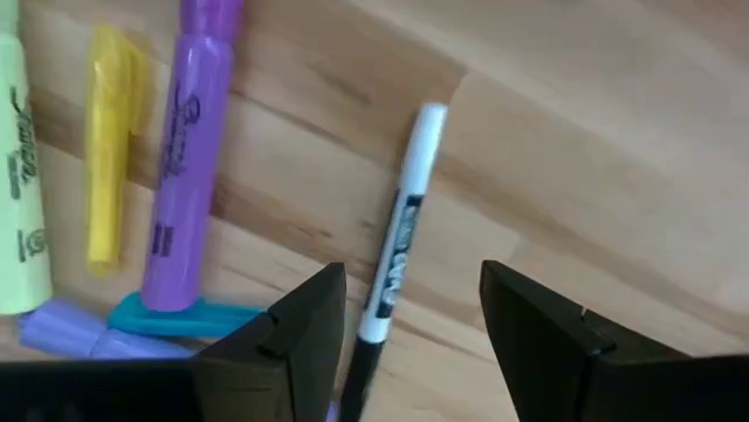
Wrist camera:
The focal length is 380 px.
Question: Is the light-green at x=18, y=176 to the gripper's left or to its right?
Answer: Left

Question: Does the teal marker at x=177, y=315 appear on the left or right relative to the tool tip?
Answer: Left

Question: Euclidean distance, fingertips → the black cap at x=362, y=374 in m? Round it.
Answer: About 0.07 m

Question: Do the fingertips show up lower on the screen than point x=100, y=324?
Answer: No

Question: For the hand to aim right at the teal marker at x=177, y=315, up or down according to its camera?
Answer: Down

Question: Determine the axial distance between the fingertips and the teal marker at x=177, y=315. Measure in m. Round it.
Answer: About 0.03 m

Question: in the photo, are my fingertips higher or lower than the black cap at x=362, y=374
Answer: Higher

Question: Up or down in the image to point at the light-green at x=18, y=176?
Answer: Up

